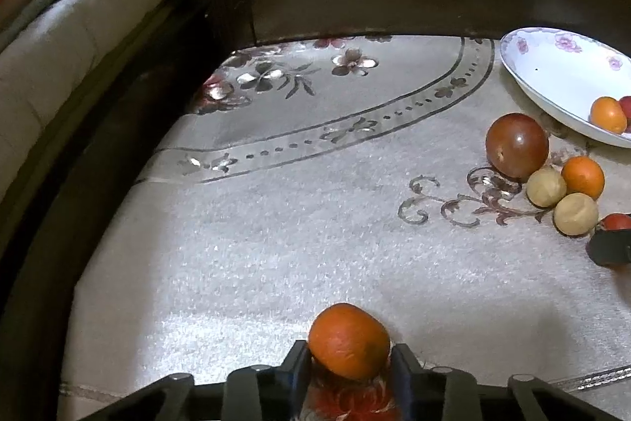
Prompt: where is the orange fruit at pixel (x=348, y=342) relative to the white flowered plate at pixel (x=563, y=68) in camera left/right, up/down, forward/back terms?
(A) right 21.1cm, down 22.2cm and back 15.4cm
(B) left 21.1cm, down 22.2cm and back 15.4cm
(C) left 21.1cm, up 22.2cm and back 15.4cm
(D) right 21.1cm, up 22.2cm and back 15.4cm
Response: B

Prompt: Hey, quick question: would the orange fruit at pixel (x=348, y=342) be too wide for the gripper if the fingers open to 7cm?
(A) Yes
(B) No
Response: B

